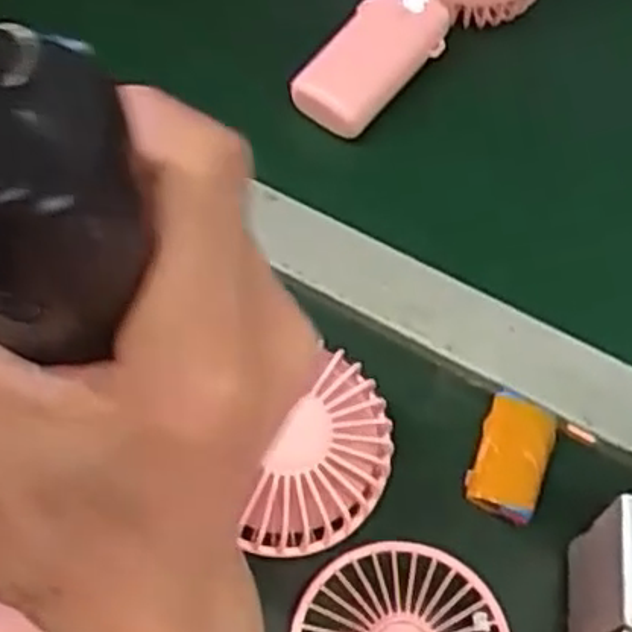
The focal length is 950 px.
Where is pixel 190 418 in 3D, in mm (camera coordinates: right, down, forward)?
(-24, 20, 181)

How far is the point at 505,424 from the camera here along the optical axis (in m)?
0.429

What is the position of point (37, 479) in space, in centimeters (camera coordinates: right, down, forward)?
(-5.8, 3.4, 19.4)

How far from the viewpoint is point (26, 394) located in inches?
7.36

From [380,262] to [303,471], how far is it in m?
0.144

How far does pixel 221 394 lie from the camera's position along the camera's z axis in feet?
0.582

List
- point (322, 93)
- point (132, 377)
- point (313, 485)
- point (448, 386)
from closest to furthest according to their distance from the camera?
point (132, 377) → point (313, 485) → point (448, 386) → point (322, 93)

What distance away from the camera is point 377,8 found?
0.520 metres

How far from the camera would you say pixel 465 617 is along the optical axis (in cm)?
38.5

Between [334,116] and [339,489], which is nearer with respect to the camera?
[339,489]

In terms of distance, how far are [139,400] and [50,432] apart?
2.2 cm

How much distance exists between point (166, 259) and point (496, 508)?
0.277 metres

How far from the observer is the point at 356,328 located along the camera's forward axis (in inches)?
18.00

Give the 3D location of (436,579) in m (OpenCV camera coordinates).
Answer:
(0.050, 0.110, 0.397)

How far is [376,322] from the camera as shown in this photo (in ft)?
1.500

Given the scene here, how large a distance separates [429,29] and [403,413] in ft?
0.704

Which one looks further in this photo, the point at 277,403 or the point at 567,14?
the point at 567,14

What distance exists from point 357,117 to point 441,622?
260 millimetres

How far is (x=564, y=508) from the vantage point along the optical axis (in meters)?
0.423

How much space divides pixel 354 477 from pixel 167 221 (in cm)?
21.9

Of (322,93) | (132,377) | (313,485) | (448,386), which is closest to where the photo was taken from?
(132,377)

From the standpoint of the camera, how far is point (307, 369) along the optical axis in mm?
201

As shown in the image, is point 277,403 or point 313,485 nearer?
point 277,403
